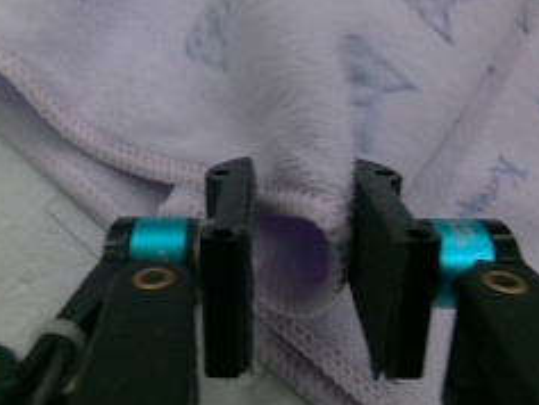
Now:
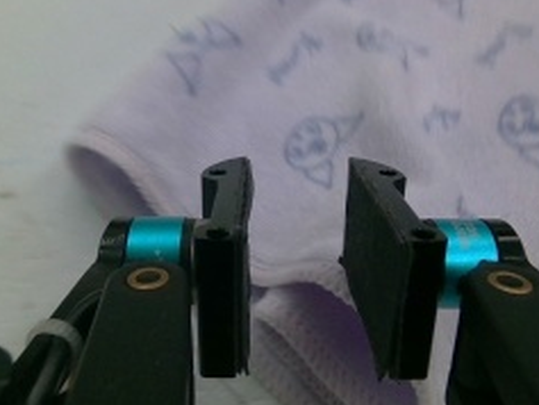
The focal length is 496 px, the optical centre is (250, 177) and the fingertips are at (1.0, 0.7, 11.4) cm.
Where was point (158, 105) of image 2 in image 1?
[42, 10]
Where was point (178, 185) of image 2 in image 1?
[73, 95]
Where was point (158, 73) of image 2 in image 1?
out of view
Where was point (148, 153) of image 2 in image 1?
[35, 60]
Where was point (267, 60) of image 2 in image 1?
out of view
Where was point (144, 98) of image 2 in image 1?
[26, 3]
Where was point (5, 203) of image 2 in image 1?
out of view
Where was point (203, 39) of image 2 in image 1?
out of view
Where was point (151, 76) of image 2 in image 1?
out of view
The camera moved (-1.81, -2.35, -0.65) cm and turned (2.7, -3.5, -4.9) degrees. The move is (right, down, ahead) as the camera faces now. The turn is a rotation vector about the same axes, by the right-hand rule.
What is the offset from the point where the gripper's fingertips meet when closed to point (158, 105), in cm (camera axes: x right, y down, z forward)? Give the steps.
Same point in image 1: (42, 10)
Lens distortion: small
Without the rotation = (42, 10) rotated by (-2.7, 3.5, 4.9) degrees = (93, 24)
Shift in y = 24 - 105 = -81 px
Pixels from centre = 24 - 177 = -153 px
Depth = (focal length * move down - pixels from centre * move ahead) / shift = (496 * (-2.35) - (-153) * (-0.65)) / (-81) = (-1165.6 - 99.45) / (-81) = -1265.05 / (-81) = 15.6 cm
Right of the camera = (x - centre x) * depth / focal length = (158 - 250) * 15.6 / 496 = -2.9 cm
Down from the camera = (y - centre y) * depth / focal length = (105 - 177) * 15.6 / 496 = -2.3 cm
From the fingertips = (right, down, depth) - fingertips = (-2.9, -2.3, 15.6) - (1.0, 0.7, 11.4) = (-3.9, -3.0, 4.2) cm
Between the fingers? no
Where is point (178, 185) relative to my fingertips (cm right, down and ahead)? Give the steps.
Same point in image 1: (73, 95)
Lens distortion: small
Without the rotation = (73, 95) rotated by (-2.7, 3.5, 4.9) degrees = (114, 107)
Shift in y = 107 - 185 = -78 px
Pixels from centre = 107 - 177 = -70 px
Depth = (focal length * move down - pixels from centre * move ahead) / shift = (496 * (-2.35) - (-70) * (-0.65)) / (-78) = (-1165.6 - 45.5) / (-78) = -1211.1 / (-78) = 15.5 cm
Right of the camera = (x - centre x) * depth / focal length = (178 - 250) * 15.5 / 496 = -2.2 cm
Down from the camera = (y - centre y) * depth / focal length = (185 - 177) * 15.5 / 496 = 0.2 cm
From the fingertips = (right, down, depth) - fingertips = (-2.2, 0.2, 15.5) - (1.0, 0.7, 11.4) = (-3.2, -0.5, 4.1) cm
Between the fingers? no
